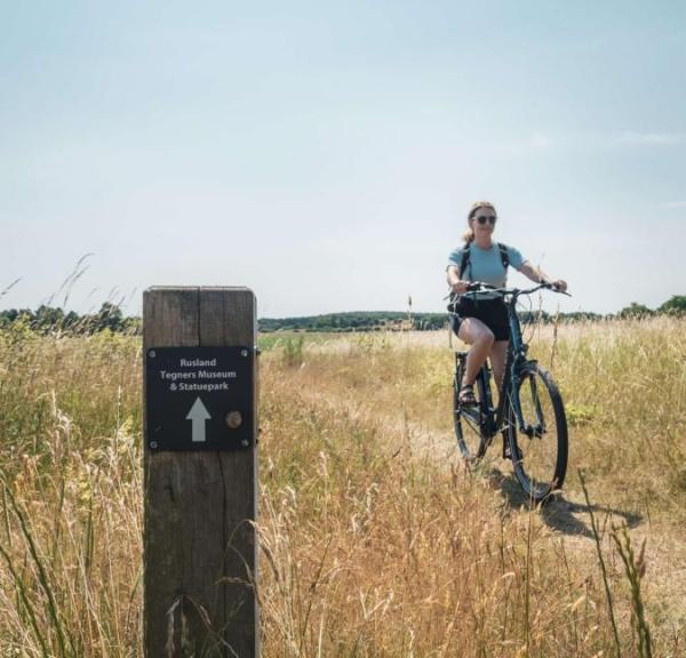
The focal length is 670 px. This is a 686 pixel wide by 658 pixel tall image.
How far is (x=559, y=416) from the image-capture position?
193 inches

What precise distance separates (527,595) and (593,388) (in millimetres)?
6751

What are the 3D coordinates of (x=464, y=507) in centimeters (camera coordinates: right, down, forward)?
(55, 80, 299)

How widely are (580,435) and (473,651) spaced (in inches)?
197

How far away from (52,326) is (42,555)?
6.35 metres

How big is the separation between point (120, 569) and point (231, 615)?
3.13 feet

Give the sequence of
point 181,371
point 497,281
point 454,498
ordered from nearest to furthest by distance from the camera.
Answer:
point 181,371
point 454,498
point 497,281

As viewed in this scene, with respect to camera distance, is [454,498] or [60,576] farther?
[454,498]

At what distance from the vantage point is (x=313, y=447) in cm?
527

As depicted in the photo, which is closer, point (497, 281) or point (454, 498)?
point (454, 498)

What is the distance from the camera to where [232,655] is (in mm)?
2068

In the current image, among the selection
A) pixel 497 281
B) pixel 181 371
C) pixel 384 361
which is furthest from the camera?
pixel 384 361

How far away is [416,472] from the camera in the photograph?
4508 millimetres

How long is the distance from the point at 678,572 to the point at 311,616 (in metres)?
2.43

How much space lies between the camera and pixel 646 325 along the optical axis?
11938 millimetres

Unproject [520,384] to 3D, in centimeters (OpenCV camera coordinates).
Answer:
(149, 46, 556)

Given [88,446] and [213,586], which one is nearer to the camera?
[213,586]

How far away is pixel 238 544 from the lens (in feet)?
6.75

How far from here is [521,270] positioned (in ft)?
20.6

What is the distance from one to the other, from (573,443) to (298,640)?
17.0 feet

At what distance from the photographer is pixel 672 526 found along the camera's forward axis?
4.50 m

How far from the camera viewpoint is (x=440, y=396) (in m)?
10.8

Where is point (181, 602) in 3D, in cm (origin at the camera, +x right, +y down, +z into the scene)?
(-49, 83, 203)
